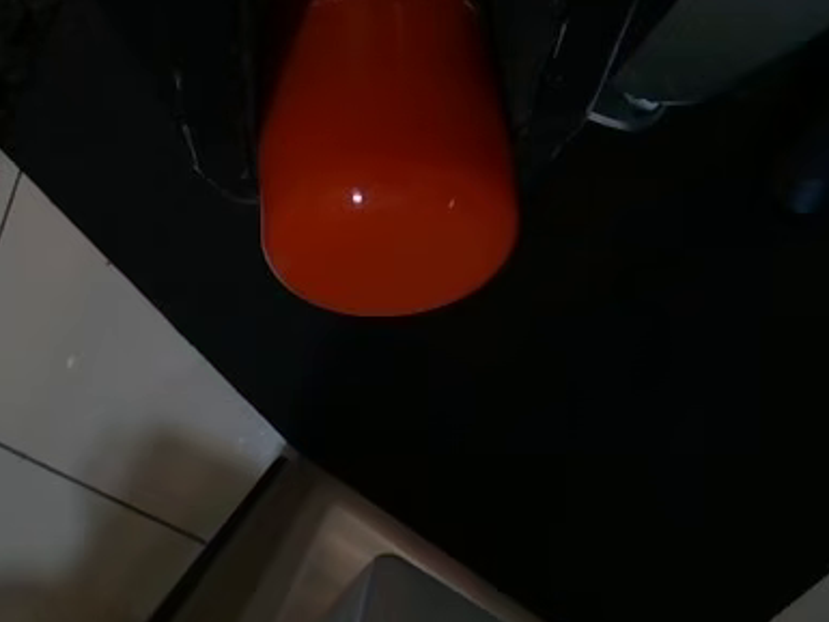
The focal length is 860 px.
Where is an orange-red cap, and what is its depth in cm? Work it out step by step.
Pixel: (384, 153)
Edge pixels: (272, 92), (493, 80)
Apparent span = √((493 − 272)² + (92 − 80)²) = 221 px
Real span ≈ 1.9 cm
Depth = focal length × real span / apparent span = 860 × 1.9 / 221 = 7.4 cm
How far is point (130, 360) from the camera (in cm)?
69.4
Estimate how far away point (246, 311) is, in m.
0.673
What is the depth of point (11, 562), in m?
0.731
